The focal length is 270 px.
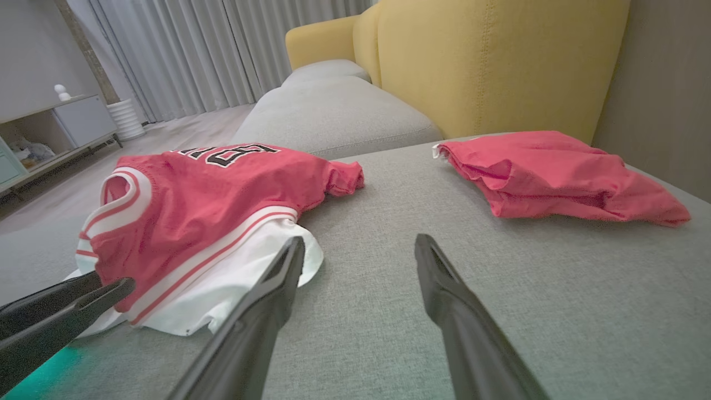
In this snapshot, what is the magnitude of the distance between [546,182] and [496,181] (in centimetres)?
3.6

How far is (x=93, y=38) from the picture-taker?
2705 mm

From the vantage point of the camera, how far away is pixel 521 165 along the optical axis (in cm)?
21.2

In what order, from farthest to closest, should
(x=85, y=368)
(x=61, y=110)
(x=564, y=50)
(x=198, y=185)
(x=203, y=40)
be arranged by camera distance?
(x=203, y=40)
(x=61, y=110)
(x=564, y=50)
(x=198, y=185)
(x=85, y=368)

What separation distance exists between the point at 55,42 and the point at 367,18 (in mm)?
2865

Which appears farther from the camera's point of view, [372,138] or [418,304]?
[372,138]

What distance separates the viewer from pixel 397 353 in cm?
16.5

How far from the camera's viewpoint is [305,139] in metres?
0.638

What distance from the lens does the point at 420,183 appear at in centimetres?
32.1

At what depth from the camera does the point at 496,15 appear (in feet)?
1.526

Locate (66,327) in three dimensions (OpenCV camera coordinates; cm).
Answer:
(-15.6, 5.7, 14.0)

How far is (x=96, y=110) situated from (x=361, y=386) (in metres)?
3.243

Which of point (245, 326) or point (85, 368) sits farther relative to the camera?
point (85, 368)

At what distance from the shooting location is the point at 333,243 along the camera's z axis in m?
0.248

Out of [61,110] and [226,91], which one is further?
[226,91]

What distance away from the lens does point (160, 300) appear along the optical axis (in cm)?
20.5

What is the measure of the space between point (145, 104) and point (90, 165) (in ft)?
4.885

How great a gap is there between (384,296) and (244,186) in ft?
0.487

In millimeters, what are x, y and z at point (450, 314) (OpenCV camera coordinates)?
(26, 25, 74)

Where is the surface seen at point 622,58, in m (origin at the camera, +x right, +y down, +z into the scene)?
(0.526, -0.324, 0.510)

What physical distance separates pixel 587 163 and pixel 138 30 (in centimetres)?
423.3

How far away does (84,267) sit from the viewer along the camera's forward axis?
221mm

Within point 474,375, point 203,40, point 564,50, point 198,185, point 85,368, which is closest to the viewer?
point 474,375
